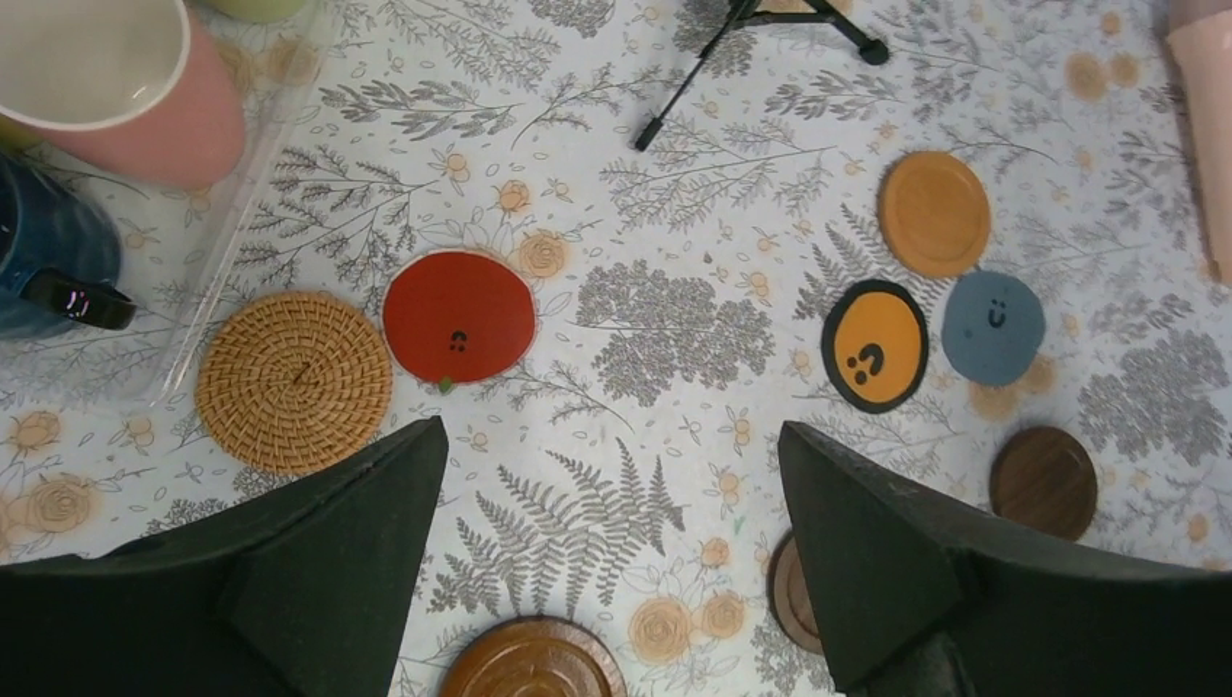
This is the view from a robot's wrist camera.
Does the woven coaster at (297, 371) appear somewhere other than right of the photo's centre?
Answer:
yes
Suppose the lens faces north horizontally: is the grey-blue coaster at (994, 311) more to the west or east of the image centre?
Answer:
east
